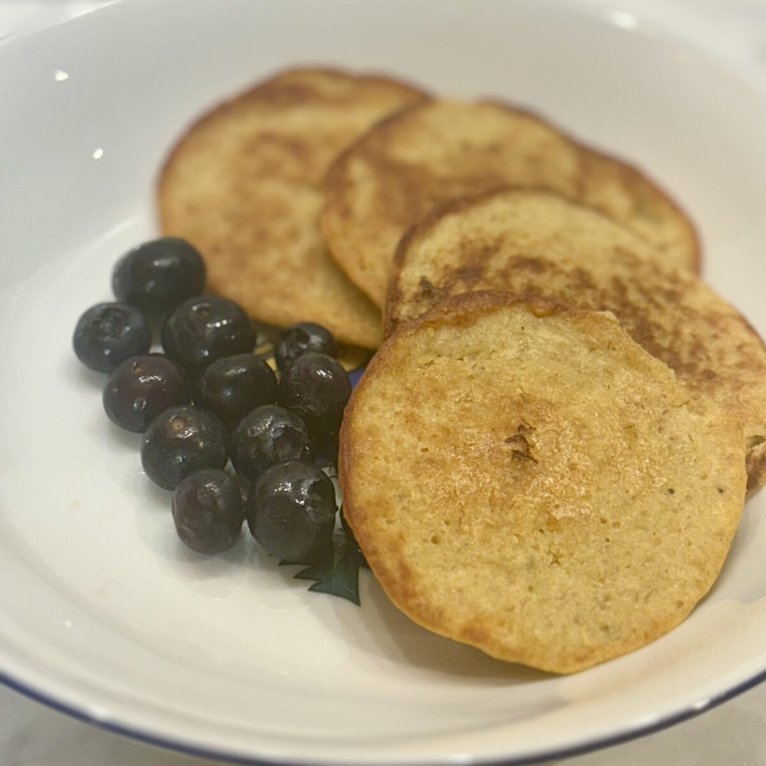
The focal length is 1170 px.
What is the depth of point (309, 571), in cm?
21.3
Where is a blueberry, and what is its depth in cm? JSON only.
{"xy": [292, 510], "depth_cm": 20.5}
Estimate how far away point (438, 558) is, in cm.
20.1
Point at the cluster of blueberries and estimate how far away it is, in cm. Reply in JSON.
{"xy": [218, 405], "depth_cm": 22.5}
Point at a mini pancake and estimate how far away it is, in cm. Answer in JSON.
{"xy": [535, 482], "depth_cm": 20.7}
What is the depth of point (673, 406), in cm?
21.7
